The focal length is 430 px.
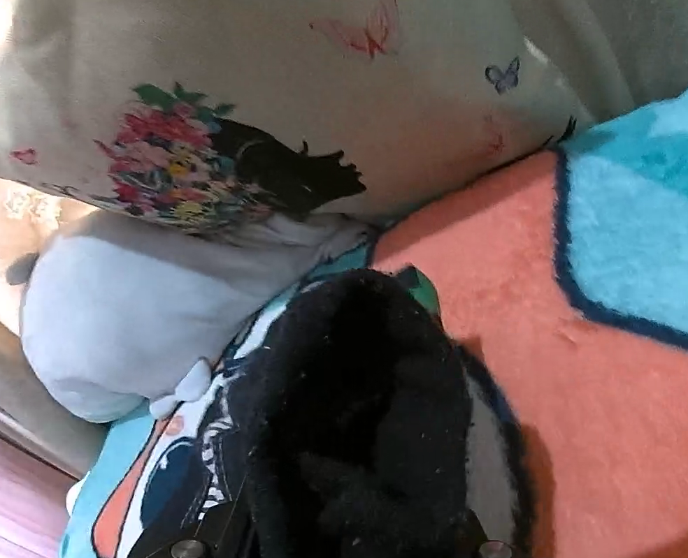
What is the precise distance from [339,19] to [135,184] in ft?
0.53

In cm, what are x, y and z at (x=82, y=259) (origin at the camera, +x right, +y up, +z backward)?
(-22.0, 2.5, -31.8)

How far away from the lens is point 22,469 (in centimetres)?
129.0

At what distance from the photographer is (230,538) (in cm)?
7.4

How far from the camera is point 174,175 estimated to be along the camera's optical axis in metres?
0.24

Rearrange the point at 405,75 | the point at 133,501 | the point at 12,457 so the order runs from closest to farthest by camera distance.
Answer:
the point at 405,75, the point at 133,501, the point at 12,457

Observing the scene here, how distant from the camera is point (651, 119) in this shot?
178 mm

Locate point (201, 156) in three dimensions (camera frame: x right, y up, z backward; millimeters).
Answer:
(-77, 70, -223)

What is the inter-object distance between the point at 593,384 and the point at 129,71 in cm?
23.9

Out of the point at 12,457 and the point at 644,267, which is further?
the point at 12,457

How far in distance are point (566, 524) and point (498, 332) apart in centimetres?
8.6

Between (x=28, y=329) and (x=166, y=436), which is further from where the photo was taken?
(x=28, y=329)

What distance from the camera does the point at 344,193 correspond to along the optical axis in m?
0.26

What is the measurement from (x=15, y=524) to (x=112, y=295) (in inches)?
67.42

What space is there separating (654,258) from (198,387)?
0.34 m

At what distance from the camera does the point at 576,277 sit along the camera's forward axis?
160 mm

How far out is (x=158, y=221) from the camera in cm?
29.6

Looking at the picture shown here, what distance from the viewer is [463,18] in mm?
169

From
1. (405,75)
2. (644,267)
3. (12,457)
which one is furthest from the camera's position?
(12,457)

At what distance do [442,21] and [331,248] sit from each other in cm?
18.5

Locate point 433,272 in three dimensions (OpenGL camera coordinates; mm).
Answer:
(47, 4, -226)

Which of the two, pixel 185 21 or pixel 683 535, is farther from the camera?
pixel 185 21

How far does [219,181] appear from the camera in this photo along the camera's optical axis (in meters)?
0.24
